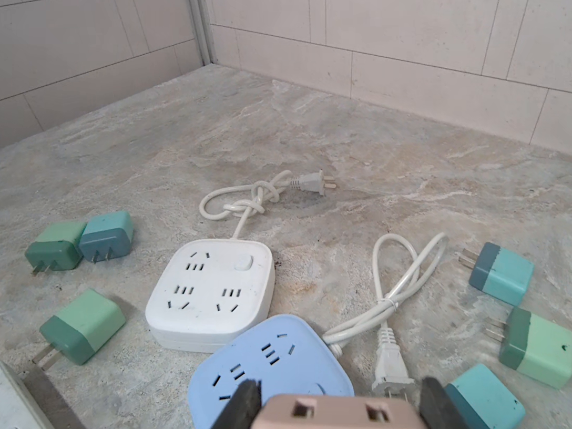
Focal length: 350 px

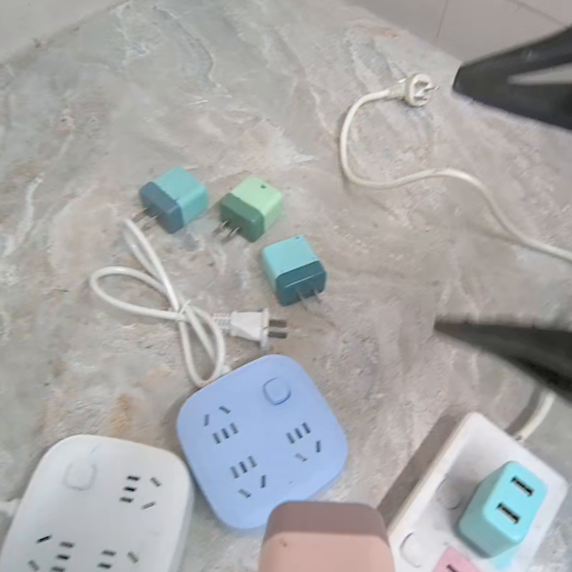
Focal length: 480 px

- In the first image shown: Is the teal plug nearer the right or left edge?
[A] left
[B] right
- B
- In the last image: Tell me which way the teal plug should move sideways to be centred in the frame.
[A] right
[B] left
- B
